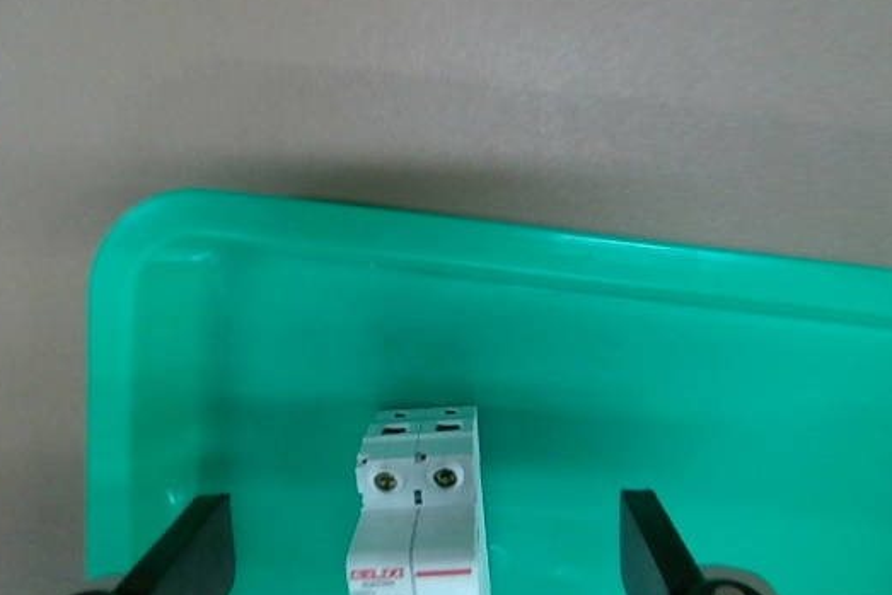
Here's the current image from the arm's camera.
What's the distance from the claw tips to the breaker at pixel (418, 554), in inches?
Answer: Around 0.8 in to the breaker at pixel (418, 554).
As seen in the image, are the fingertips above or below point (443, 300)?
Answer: The fingertips appear below point (443, 300) in the image.
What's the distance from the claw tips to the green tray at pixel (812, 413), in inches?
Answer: Around 5.8 in to the green tray at pixel (812, 413).
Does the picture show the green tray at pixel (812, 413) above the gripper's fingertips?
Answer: Yes.
